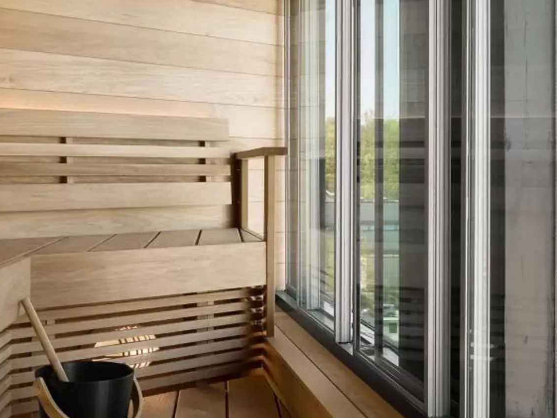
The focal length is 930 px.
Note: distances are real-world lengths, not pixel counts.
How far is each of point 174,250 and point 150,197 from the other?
0.75m

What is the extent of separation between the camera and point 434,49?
6.74 feet

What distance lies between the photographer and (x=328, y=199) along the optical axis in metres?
3.23

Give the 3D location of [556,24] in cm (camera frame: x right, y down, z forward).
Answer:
(46, -31, 154)

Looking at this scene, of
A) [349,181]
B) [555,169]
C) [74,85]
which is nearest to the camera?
[555,169]

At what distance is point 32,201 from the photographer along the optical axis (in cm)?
351

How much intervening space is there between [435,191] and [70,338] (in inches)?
56.6

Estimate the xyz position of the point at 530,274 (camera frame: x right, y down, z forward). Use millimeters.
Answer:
(445, 114, 1647)

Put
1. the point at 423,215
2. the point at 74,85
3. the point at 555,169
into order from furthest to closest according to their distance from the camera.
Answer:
the point at 74,85 → the point at 423,215 → the point at 555,169

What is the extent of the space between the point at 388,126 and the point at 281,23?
6.29ft

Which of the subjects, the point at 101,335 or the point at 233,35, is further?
the point at 233,35

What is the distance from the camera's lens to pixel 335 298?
10.0ft

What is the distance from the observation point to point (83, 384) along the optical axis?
231cm

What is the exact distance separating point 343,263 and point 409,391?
761 millimetres

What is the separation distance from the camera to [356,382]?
2.64 metres

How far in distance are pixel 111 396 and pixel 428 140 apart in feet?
3.33

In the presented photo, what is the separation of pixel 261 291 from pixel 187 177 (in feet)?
2.40

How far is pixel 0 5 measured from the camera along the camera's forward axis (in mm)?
3511

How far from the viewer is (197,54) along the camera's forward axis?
405 cm

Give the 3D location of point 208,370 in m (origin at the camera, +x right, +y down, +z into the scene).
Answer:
(-0.25, 0.57, 3.34)

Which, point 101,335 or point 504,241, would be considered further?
point 101,335

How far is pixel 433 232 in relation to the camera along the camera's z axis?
6.82ft
